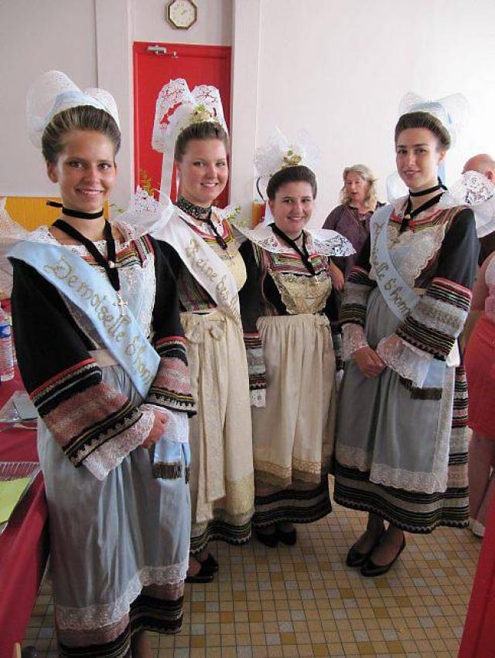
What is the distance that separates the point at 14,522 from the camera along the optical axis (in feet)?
2.94

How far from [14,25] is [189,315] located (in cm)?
396

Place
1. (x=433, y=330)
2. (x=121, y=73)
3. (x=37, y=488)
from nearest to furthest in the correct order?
(x=37, y=488) < (x=433, y=330) < (x=121, y=73)

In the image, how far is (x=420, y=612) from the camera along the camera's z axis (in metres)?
1.63

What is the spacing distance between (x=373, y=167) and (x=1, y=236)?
4.17 meters

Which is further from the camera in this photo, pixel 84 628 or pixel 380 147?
pixel 380 147

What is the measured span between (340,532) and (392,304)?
1.00 m

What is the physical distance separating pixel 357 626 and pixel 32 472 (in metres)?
1.14

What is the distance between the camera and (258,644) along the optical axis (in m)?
1.47

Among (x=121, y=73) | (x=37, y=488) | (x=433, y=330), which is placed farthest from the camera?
(x=121, y=73)

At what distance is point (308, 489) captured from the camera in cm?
180

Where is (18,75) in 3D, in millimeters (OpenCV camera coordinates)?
(-1925, -2137, 4191)

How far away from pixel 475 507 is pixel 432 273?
3.55 feet

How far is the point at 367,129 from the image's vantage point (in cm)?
452

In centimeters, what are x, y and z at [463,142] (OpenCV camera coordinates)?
(204, -176, 470)

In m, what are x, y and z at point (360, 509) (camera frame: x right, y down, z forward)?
(0.40, 0.64, 1.77)

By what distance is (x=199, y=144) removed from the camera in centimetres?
150

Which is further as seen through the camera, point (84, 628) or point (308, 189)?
point (308, 189)

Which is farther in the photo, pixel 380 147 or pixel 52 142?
pixel 380 147

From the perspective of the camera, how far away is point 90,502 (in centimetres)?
103

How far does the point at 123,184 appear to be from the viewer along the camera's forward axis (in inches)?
174

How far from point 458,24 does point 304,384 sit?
4.27 metres

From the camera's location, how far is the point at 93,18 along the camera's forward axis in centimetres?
412
